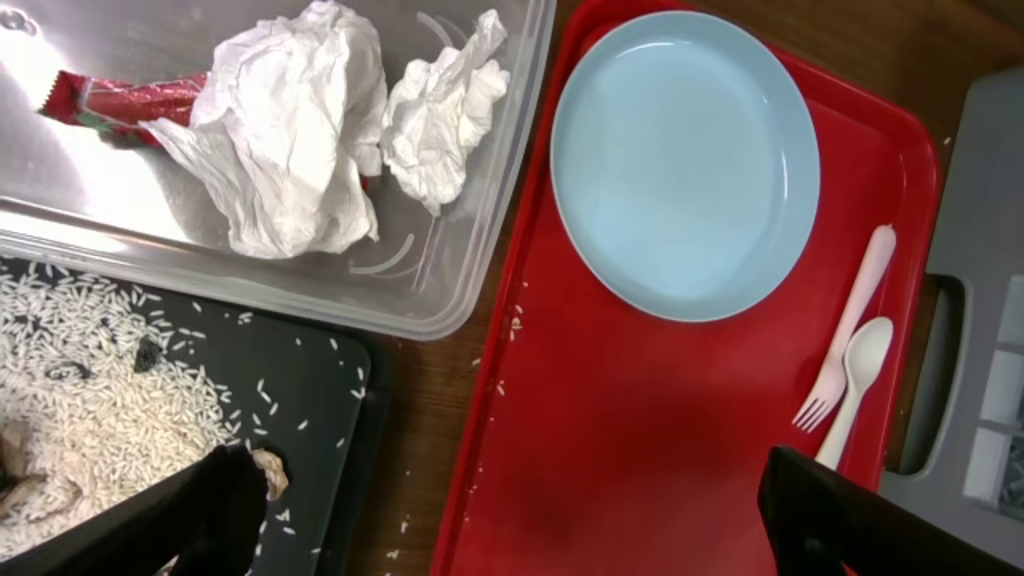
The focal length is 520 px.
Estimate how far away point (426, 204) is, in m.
0.26
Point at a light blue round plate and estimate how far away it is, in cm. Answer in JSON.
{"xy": [684, 143], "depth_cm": 32.7}
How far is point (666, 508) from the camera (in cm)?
32.9
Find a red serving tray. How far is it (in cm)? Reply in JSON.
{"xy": [610, 466], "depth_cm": 31.8}
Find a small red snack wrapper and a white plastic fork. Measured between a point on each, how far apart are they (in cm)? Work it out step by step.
Small red snack wrapper: pixel (104, 104), depth: about 22.5 cm
White plastic fork: pixel (829, 384), depth: about 35.1 cm
Difference across the image: about 42.0 cm
Depth difference = 35.1 - 22.5 = 12.6 cm
Distance = sqrt(difference across the image^2 + depth difference^2) = sqrt(42.0^2 + 12.6^2) = 43.8 cm
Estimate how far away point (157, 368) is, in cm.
25.0
